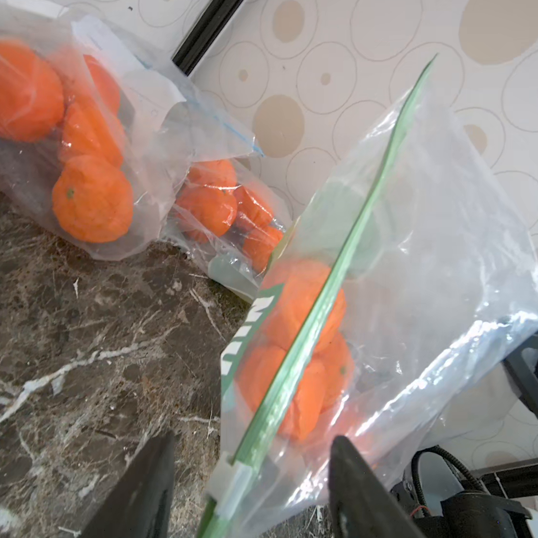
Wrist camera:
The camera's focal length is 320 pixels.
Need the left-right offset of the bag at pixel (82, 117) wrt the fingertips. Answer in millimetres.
Left: 142 millimetres
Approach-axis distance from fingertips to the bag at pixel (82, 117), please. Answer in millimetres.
242 millimetres
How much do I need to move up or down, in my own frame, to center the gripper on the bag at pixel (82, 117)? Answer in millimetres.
Up: 70 millimetres
